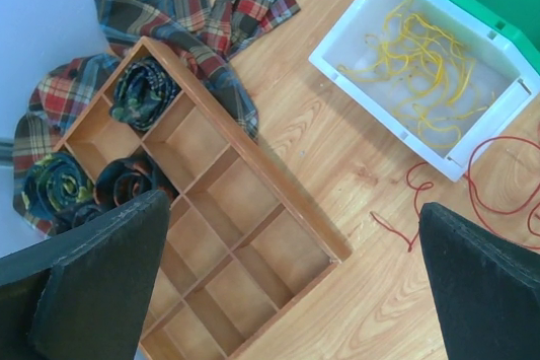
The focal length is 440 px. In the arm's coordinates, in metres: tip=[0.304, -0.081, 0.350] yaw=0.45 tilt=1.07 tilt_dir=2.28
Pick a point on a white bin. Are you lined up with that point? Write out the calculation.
White bin: at (385, 120)
Spot straight below the gripper: (434, 213)
Gap right in the image ≈ -0.030 m
Gap up in the image ≈ 0.083 m
Image right, in the arm's axes = (cos(yaw), sin(yaw)) = (cos(0.45), sin(0.45)) = (0.900, 0.435)
Image up, in the arm's axes = (-sin(yaw), cos(yaw)) = (-0.435, 0.900)
Move = gap right × image right + gap up × image up = -0.030 × (0.900, 0.435) + 0.083 × (-0.435, 0.900) = (-0.063, 0.062) m
Goal = tip + move = (0.304, -0.081) + (-0.063, 0.062) = (0.241, -0.019) m
Length of the move = √((-0.063)² + 0.062²) = 0.088 m
Lined up (within 0.02 m)? 0.088 ≥ 0.02, so no
